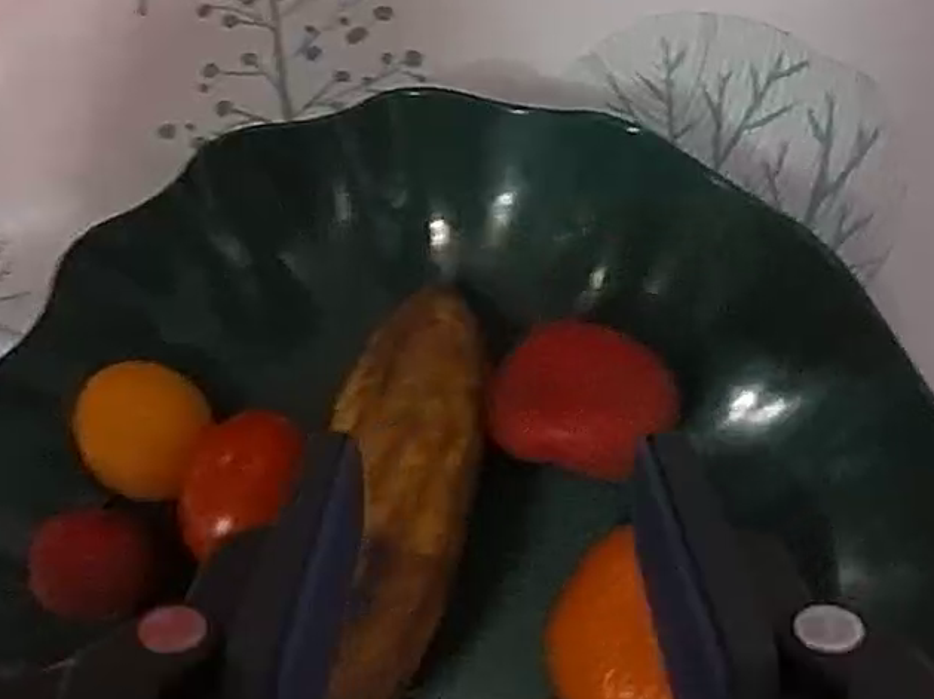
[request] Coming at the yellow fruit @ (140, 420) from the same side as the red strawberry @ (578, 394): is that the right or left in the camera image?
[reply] right
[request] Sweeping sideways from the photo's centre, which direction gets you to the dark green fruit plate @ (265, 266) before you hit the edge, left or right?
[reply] left
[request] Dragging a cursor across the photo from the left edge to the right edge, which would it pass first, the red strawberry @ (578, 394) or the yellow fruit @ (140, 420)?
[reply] the yellow fruit
